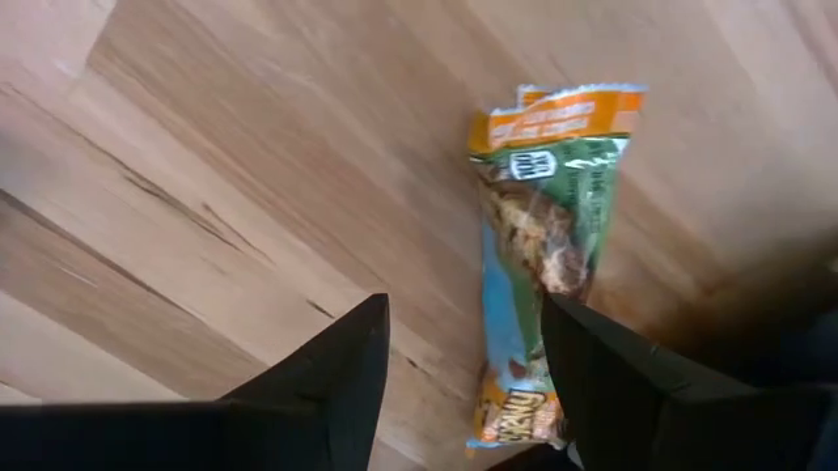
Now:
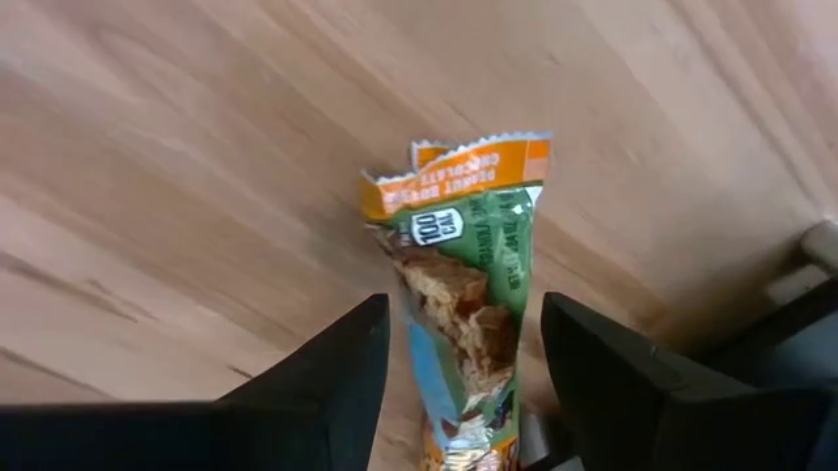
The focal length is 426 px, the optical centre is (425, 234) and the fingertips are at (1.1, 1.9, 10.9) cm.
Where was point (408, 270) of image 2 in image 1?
[503, 202]
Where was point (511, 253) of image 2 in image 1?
[596, 197]
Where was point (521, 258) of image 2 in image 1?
[604, 203]
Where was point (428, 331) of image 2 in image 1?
[508, 269]
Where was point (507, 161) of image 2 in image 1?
[600, 111]
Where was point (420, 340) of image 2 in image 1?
[500, 277]
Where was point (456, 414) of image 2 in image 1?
[525, 353]
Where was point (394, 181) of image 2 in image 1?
[506, 114]
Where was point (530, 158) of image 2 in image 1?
[621, 111]
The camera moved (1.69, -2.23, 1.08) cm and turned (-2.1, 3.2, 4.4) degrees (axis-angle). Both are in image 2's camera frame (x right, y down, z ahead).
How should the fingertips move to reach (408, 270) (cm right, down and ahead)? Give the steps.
Same point in image 1: (503, 202)
Lens distortion: small
Corrected for the turn = (503, 202) rotated by (2.1, -3.2, -4.4) degrees = (476, 182)
Disparity in y = 182 − 270 = -88 px
Pixels from centre = 182 − 234 = -52 px
Depth = (focal length × move down − pixels from centre × move ahead) / disparity = (426 × (-2.23) − (-52) × 1.08) / (-88) = (-949.98 − (-56.16)) / (-88) = -893.82 / (-88) = 10.2 cm
Right of the camera = (x − centre x) × depth / focal length = (408 − 425) × 10.2 / 426 = -0.4 cm
Down from the camera = (y − centre y) × depth / focal length = (270 − 234) × 10.2 / 426 = 0.9 cm
From the fingertips = (right, down, depth) − fingertips = (-0.4, 0.9, 10.2) − (1.1, 1.9, 10.9) = (-1.5, -1.0, -0.7) cm
If I closed now, would that point be between the fingertips? maybe
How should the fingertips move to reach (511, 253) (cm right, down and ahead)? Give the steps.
Same point in image 1: (596, 197)
Lens distortion: small
Corrected for the turn = (596, 197) rotated by (2.1, -3.2, -4.4) degrees = (566, 170)
Disparity in y = 170 − 253 = -83 px
Pixels from centre = 170 − 234 = -64 px
Depth = (focal length × move down − pixels from centre × move ahead) / disparity = (426 × (-2.23) − (-64) × 1.08) / (-83) = (-949.98 − (-69.12)) / (-83) = -880.86 / (-83) = 10.6 cm
Right of the camera = (x − centre x) × depth / focal length = (511 − 425) × 10.6 / 426 = 2.1 cm
Down from the camera = (y − centre y) × depth / focal length = (253 − 234) × 10.6 / 426 = 0.5 cm
From the fingertips = (right, down, depth) − fingertips = (2.1, 0.5, 10.6) − (1.1, 1.9, 10.9) = (1.0, -1.4, -0.3) cm
If I closed now, would that point be between the fingertips? maybe
